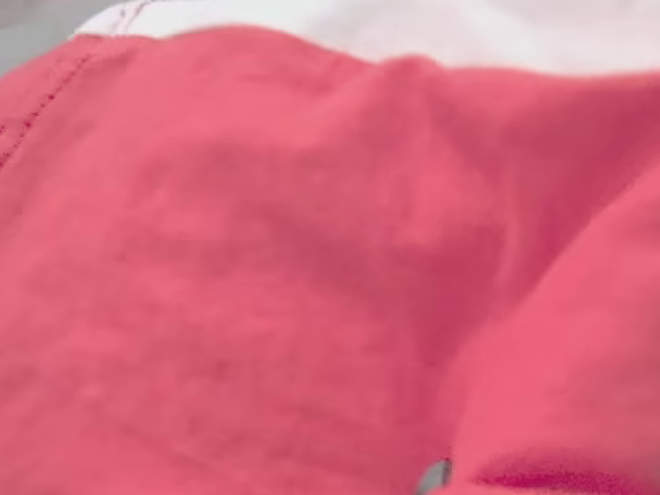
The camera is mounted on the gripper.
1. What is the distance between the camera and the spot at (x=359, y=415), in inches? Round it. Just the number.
4
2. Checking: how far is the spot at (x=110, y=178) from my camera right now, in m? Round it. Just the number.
0.14
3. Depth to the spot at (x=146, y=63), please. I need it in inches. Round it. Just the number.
6
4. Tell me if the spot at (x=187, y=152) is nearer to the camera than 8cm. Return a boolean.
False
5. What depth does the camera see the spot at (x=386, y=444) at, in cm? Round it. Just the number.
10
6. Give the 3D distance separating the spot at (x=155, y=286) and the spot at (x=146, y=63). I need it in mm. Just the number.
49
